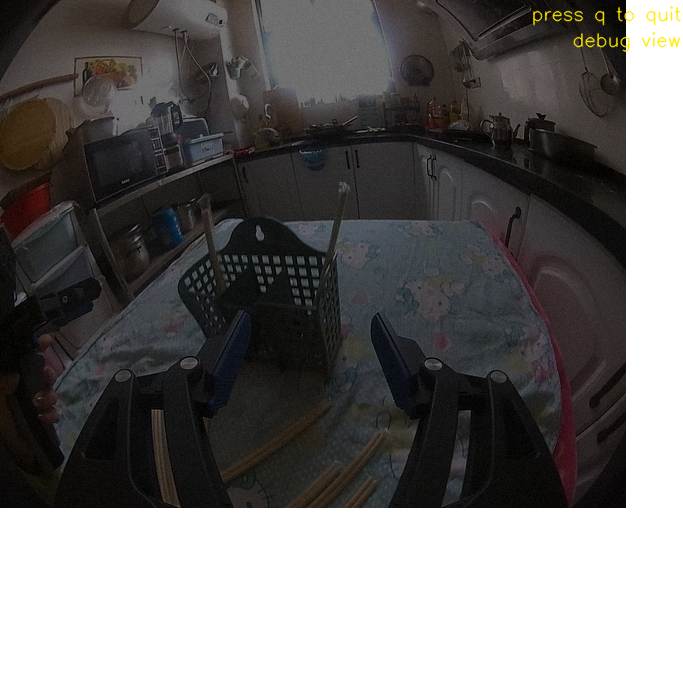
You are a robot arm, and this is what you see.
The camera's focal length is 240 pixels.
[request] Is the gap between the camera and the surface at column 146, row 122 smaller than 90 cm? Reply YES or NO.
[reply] NO
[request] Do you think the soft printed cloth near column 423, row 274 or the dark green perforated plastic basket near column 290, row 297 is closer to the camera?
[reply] the dark green perforated plastic basket
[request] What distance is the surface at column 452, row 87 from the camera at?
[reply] 138.0 cm
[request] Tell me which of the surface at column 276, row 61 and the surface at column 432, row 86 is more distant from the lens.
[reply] the surface at column 276, row 61
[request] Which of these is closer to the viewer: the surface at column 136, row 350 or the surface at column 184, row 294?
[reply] the surface at column 184, row 294
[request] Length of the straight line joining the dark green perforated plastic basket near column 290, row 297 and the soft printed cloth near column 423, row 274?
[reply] 23.6 cm
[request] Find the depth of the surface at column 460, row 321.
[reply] 27.0 cm
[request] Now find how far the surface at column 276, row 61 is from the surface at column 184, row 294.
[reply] 241.3 cm
